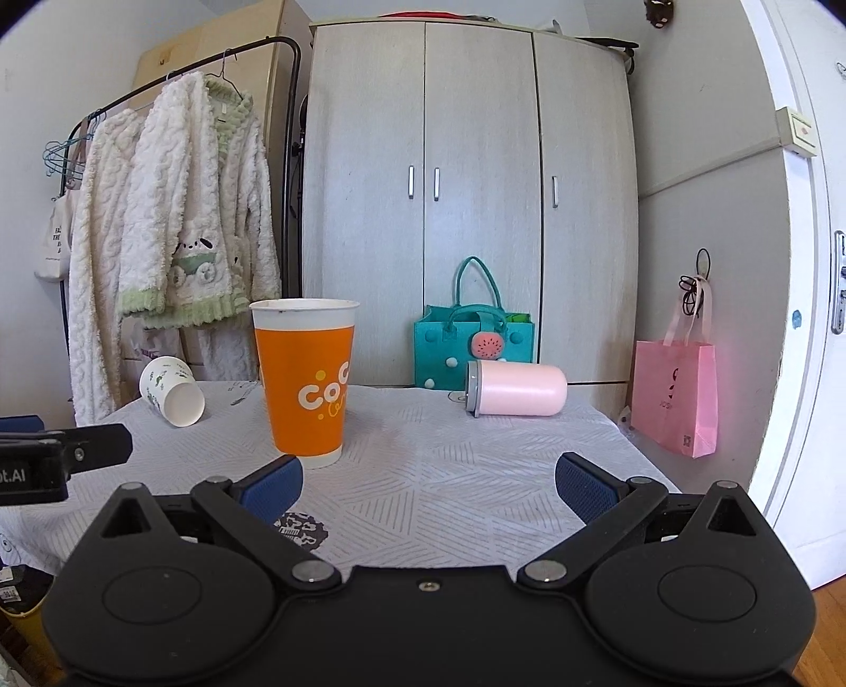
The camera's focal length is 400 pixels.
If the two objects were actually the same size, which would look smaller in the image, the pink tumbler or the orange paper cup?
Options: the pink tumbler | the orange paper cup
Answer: the pink tumbler
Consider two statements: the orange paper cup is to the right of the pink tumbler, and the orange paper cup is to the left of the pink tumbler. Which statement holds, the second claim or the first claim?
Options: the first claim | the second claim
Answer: the second claim
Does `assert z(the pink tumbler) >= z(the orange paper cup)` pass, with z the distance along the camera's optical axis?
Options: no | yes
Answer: yes
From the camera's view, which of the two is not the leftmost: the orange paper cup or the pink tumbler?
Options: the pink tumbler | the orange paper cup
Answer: the pink tumbler
